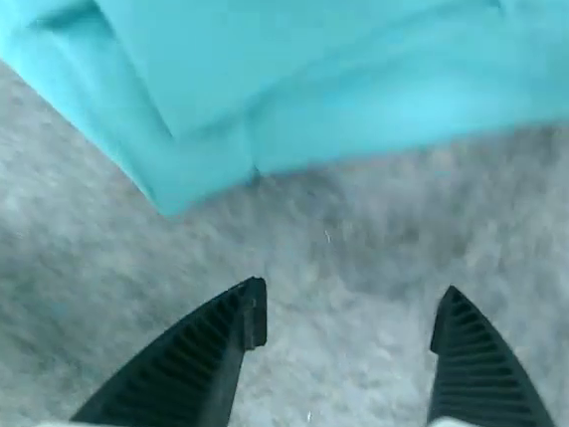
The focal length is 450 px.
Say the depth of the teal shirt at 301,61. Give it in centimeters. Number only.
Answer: 12.8
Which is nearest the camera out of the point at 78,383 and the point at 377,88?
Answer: point at 377,88
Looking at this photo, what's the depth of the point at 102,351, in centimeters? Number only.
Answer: 18.9
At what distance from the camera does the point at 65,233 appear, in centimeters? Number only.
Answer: 17.1
